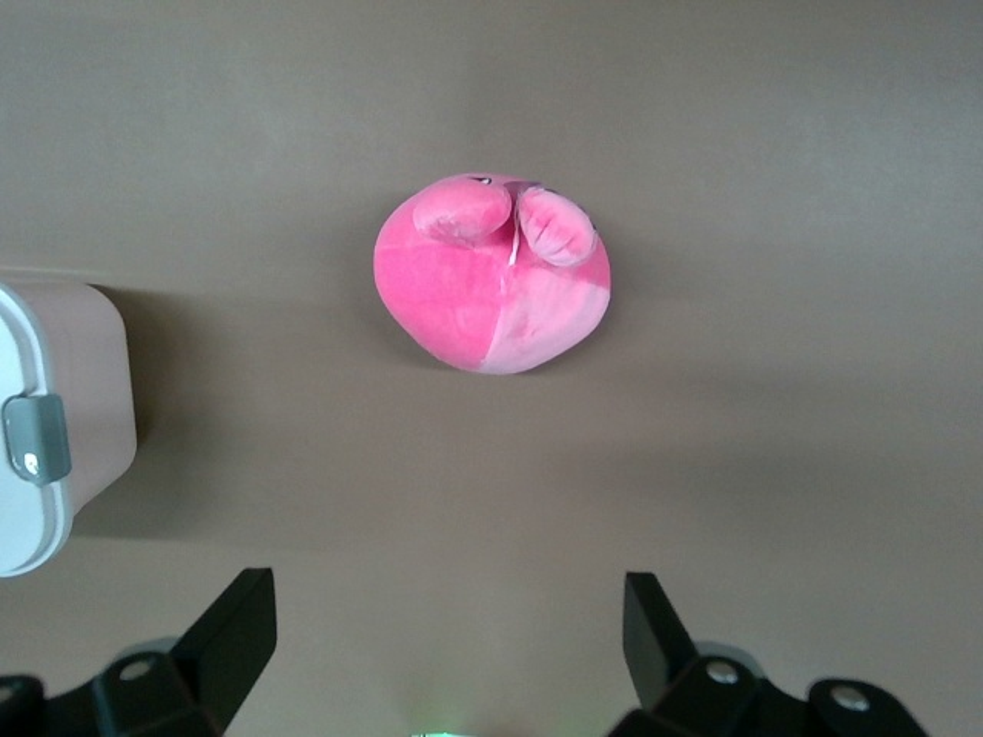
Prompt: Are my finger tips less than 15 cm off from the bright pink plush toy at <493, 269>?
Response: No.

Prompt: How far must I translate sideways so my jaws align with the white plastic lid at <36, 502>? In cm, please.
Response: Probably 32.3 cm to the left.

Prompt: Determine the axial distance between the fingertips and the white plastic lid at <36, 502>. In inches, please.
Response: About 10.4 in.

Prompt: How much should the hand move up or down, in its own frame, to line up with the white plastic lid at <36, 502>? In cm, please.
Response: Move 6.8 cm down.

